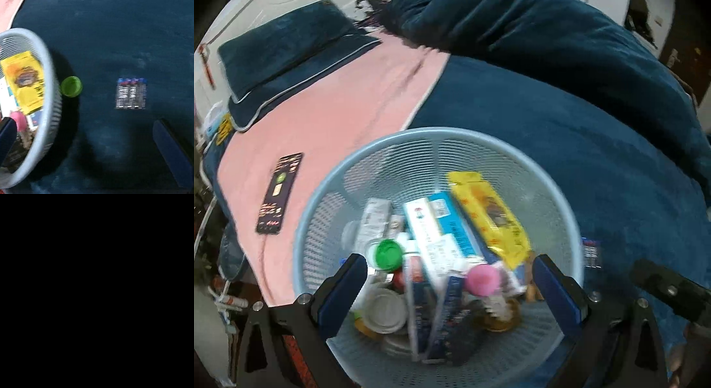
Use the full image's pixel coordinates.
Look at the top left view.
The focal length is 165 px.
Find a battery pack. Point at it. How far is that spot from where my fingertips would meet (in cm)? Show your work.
Where the fingertips would meet: at (83, 121), depth ≈ 12.9 cm
Battery pack: at (131, 93), depth ≈ 20.8 cm
Forward = object depth - fingertip depth = 20.8 - 12.9 = 7.9 cm
Right of the fingertips ≈ 6.3 cm
Down from the fingertips ≈ -1.4 cm
Straight-line distance = √(forward² + right² + down²) = √(7.9² + 6.3² + (-1.4)²) = 10.2 cm
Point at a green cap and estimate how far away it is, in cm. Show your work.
Location: (71, 86)
Edge pixels: (71, 76), (71, 98)
Apparent span = 98 - 76 = 22 px
Physical span ≈ 3.3 cm
Distance = focal length × physical span / apparent span = 165 × 3.3 / 22 = 24.8 cm
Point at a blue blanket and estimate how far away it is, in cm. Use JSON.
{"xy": [178, 18], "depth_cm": 21.3}
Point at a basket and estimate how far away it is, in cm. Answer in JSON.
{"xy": [56, 103], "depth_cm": 17.9}
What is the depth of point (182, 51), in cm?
19.5
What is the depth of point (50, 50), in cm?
30.1
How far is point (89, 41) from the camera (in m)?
0.270
